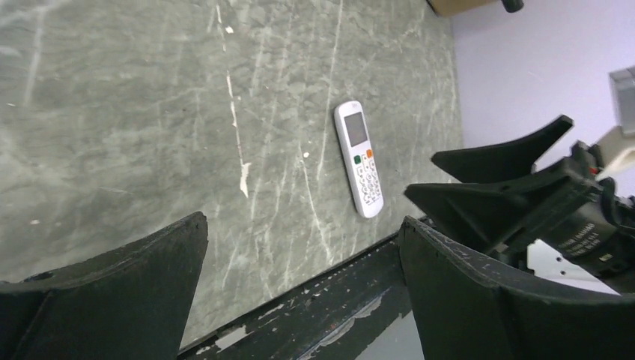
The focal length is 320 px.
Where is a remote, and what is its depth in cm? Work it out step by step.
Location: (358, 154)
Opposite edges: (345, 103), (372, 216)
Apparent span = sqrt((372 - 345)^2 + (216 - 103)^2) = 116 px
Physical span: about 14.4 cm
Depth = focal length * physical span / apparent span = 320 * 14.4 / 116 = 39.7 cm
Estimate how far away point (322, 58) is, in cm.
38.1
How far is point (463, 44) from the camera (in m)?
0.713
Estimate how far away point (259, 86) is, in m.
0.313
